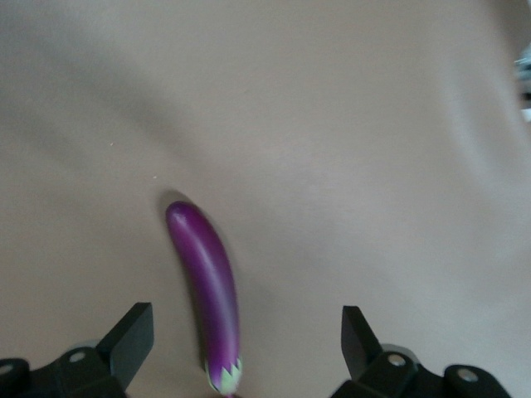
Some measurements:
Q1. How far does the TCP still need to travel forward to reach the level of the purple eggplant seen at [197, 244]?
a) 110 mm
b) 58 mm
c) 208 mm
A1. a

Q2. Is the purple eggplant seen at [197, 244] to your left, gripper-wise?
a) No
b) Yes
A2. b

